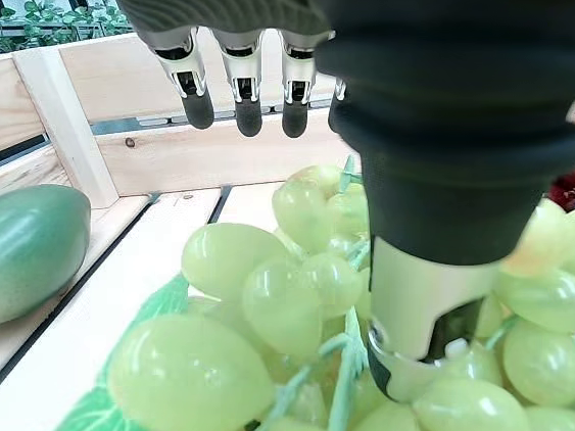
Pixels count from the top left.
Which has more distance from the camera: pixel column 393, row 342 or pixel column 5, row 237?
In terms of distance to the camera, between pixel column 5, row 237 and pixel column 393, row 342 the larger belongs to pixel column 5, row 237.
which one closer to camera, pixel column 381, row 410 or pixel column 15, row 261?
Pixel column 381, row 410 and pixel column 15, row 261 differ in depth, and the closer of them is pixel column 381, row 410.
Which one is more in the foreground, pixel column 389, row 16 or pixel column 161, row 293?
Pixel column 389, row 16 and pixel column 161, row 293 differ in depth, and the closer of them is pixel column 389, row 16.
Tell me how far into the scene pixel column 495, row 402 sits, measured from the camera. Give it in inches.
Seen from the camera, pixel column 495, row 402 lies at a depth of 3.3 inches.
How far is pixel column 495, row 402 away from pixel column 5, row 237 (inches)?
Going straight from pixel column 495, row 402 to pixel column 5, row 237 covers 9.4 inches.
